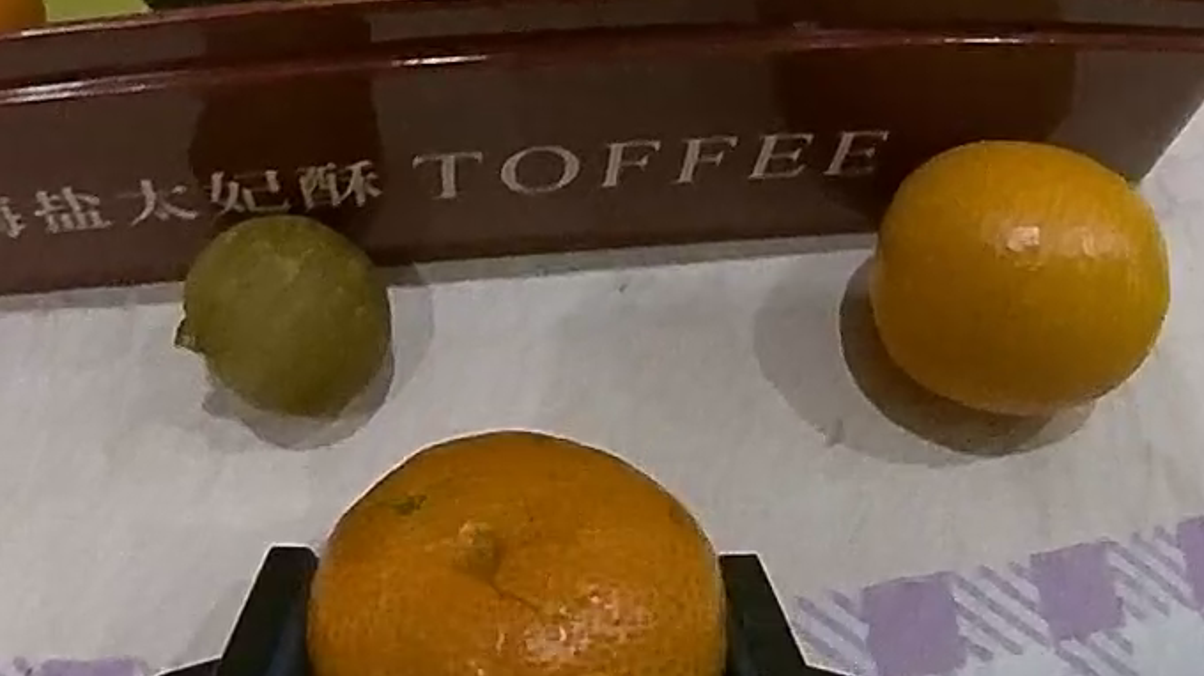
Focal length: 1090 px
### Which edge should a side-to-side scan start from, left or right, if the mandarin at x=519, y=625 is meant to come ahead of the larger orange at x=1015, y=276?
Left

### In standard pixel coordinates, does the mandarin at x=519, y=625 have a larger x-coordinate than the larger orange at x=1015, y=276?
No

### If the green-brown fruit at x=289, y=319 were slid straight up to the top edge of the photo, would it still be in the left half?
Yes

